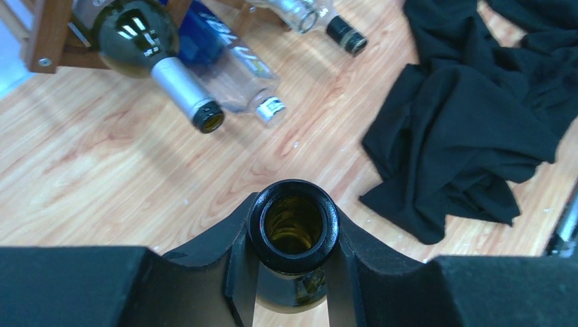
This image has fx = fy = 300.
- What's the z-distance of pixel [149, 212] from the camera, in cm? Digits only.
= 36.9
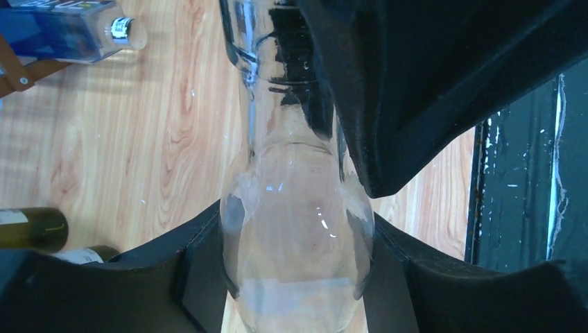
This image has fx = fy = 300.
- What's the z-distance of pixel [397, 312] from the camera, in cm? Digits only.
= 7.8
